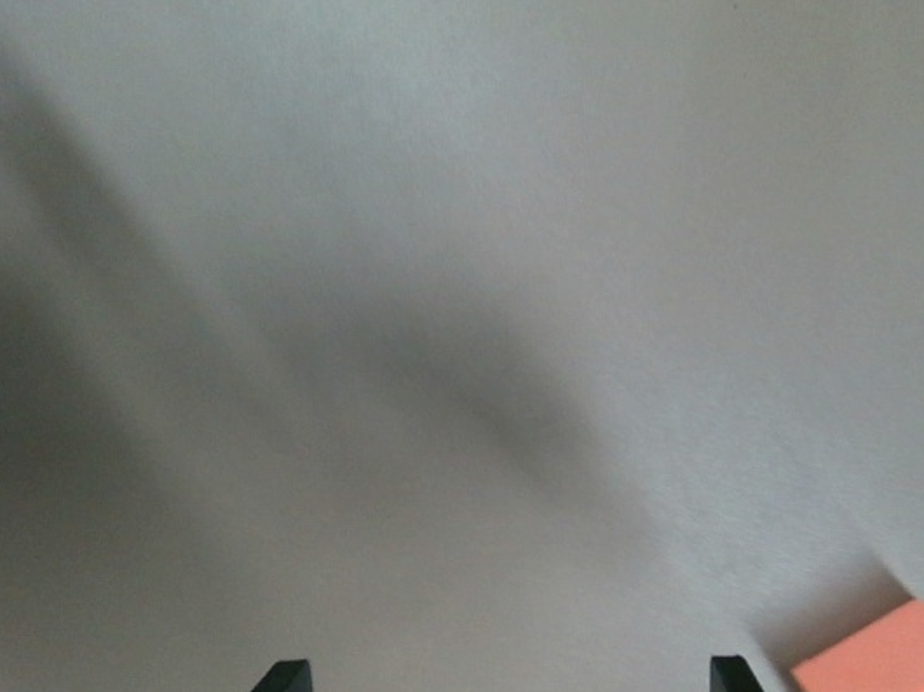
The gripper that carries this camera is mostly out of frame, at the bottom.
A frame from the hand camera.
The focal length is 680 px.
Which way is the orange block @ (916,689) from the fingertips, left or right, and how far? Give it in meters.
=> right: 0.138 meters
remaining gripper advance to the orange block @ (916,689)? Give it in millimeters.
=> 67 millimeters
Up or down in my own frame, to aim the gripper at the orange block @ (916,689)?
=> down
